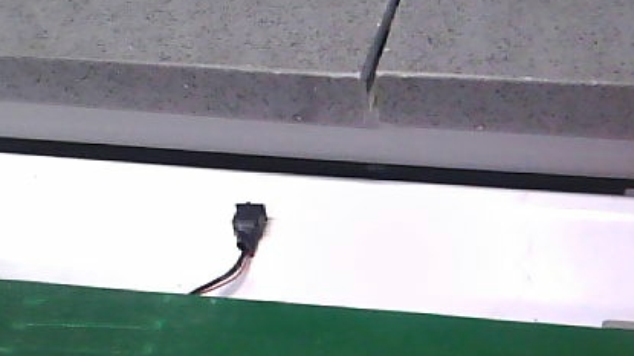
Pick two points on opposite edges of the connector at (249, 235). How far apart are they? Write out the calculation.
Physical size ≈ 3.7 cm
Edges: (249, 203), (249, 255)
Size in pixels = 255 − 203 = 52 px
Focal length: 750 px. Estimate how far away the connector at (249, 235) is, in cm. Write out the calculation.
Depth = focal length × physical size ÷ size in pixels = 750 × 3.7 ÷ 52 = 53.4 cm
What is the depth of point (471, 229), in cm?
51.0
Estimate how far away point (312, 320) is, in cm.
37.5
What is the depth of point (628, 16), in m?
0.500
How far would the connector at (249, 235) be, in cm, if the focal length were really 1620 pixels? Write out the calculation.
Depth = focal length × physical size ÷ size in pixels = 1620 × 3.7 ÷ 52 = 115.3 cm
